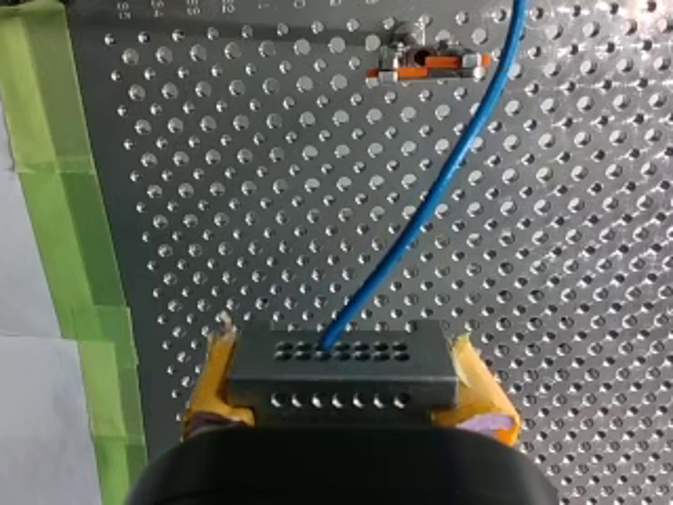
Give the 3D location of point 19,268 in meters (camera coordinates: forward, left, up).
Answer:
(0.424, 0.212, -0.011)

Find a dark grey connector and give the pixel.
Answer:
(341, 386)

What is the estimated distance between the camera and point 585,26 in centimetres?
35.2

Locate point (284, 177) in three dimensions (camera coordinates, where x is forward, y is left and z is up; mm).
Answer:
(391, 32, 46)

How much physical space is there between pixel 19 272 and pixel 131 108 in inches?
5.57

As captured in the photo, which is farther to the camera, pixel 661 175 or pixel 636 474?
pixel 636 474

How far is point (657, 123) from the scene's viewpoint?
0.369 meters

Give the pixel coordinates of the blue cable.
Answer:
(432, 198)

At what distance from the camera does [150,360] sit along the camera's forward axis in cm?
44.4

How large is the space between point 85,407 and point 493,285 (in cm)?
30.5

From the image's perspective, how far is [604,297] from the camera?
0.411 meters

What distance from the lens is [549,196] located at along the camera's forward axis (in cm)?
38.7

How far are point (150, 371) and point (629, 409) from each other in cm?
33.7

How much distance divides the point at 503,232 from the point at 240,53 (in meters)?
0.191

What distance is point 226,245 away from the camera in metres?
0.414

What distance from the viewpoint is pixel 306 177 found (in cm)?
39.1

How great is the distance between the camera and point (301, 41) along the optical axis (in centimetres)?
36.2

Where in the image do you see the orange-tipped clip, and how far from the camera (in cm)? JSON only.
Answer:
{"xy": [427, 66], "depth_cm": 21.0}

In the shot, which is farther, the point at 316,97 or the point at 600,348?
the point at 600,348

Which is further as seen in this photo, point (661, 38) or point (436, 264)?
point (436, 264)
